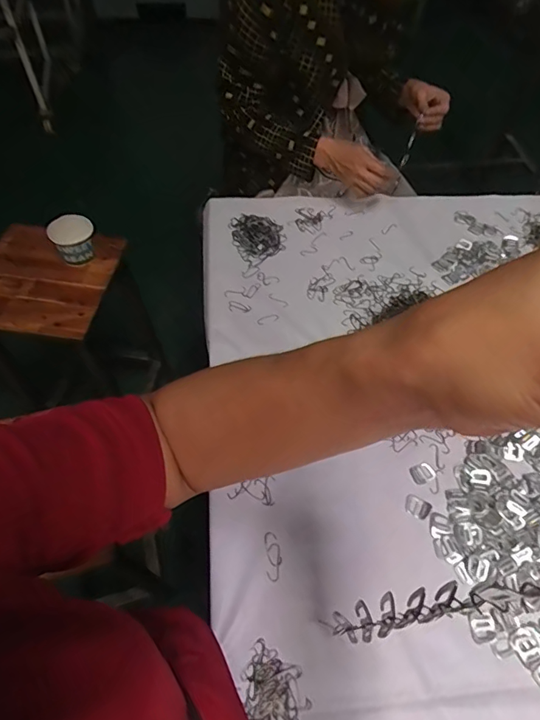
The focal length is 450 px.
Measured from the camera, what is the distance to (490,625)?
1.779 feet

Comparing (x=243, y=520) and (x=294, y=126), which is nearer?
(x=243, y=520)

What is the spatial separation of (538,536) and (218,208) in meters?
0.779

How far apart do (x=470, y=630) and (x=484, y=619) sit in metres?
0.021

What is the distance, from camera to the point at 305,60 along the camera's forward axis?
0.898 metres

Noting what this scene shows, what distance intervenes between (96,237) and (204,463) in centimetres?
90.3

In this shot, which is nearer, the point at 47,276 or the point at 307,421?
the point at 307,421

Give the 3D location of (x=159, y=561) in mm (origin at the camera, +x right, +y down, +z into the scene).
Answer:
(-285, 518, 1165)

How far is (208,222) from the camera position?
0.907m

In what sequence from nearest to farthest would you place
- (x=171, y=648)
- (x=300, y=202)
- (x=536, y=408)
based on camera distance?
(x=536, y=408), (x=171, y=648), (x=300, y=202)

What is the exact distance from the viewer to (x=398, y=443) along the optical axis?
2.170 ft

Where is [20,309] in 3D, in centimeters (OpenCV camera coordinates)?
(-53.7, -10.9, 97.4)

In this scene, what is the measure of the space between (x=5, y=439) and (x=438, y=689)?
54.1cm

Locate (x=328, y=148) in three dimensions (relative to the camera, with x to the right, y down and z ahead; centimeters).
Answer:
(11.4, -41.2, 88.3)

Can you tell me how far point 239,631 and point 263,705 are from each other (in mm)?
75

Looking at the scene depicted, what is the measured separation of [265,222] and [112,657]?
811 mm

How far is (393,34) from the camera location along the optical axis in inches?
39.93

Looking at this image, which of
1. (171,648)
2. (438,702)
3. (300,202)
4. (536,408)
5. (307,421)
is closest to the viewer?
(536,408)

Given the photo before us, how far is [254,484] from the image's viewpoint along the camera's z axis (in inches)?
24.32

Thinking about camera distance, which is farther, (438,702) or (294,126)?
(294,126)

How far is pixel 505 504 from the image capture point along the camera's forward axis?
610 mm

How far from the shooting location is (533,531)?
1.938 ft

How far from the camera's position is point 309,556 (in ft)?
1.886
